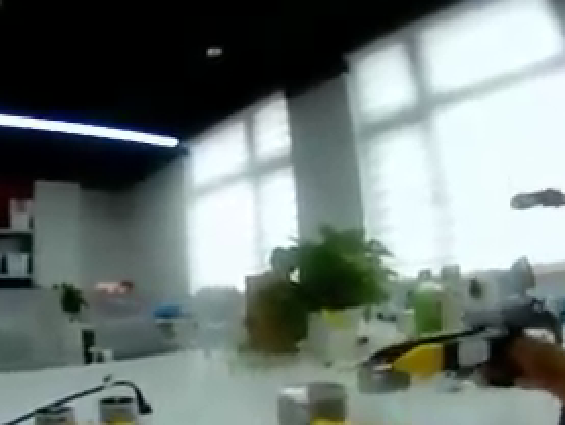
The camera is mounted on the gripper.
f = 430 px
Query: Of the spot at pixel (278,84) and the spot at pixel (386,182), which has the smaller depth?
Result: The spot at pixel (386,182) is closer.
Query: Between the spot at pixel (278,84) and the spot at pixel (296,125), what's the distance?
Result: About 0.5 m apart.
Query: Report the depth value at the spot at pixel (98,256).
Result: Looks like 5.1 m.
